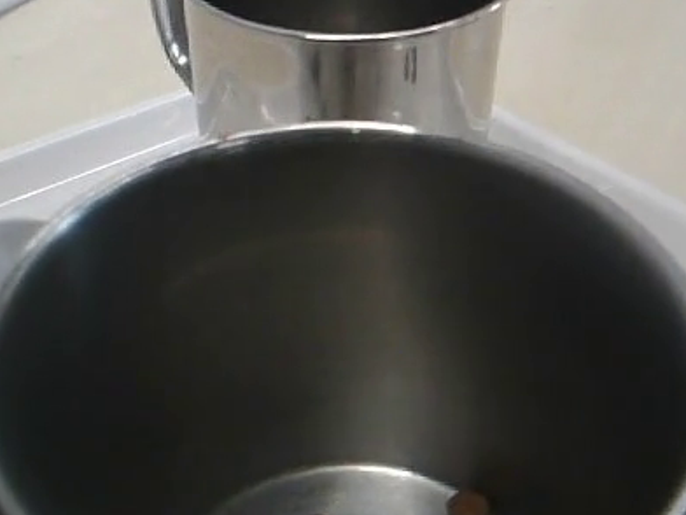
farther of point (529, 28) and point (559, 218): Point (529, 28).
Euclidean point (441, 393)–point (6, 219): 6.7 inches.
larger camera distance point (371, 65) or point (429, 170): Point (371, 65).
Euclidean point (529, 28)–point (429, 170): 10.1 inches.
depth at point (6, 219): 10.1 inches.
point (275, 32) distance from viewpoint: 6.8 inches.
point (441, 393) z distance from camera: 5.2 inches.
